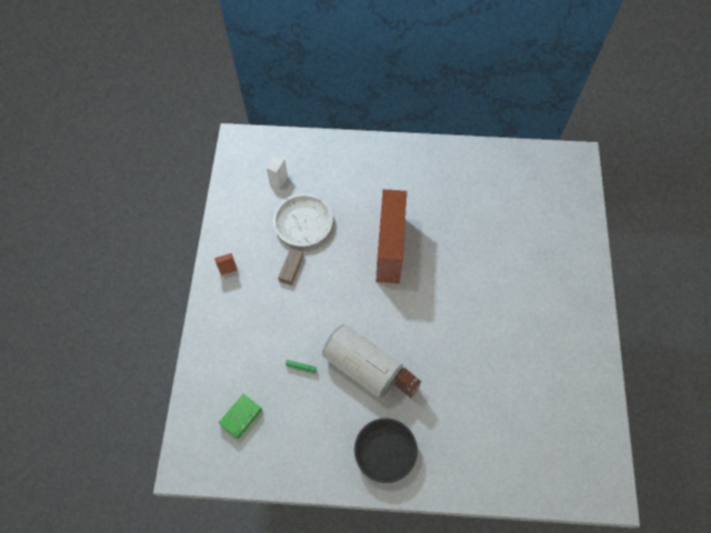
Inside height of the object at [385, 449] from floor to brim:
0.7 in
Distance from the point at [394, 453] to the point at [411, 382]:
4.5 in
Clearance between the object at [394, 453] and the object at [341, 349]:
1.3 in
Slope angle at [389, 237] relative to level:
0 deg
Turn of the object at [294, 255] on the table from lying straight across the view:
72 deg
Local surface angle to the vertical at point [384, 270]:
0 deg
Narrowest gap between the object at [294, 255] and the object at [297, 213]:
0.3 in
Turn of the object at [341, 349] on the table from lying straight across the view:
37 deg
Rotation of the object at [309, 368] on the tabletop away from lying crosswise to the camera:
14 deg
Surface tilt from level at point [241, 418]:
1 deg
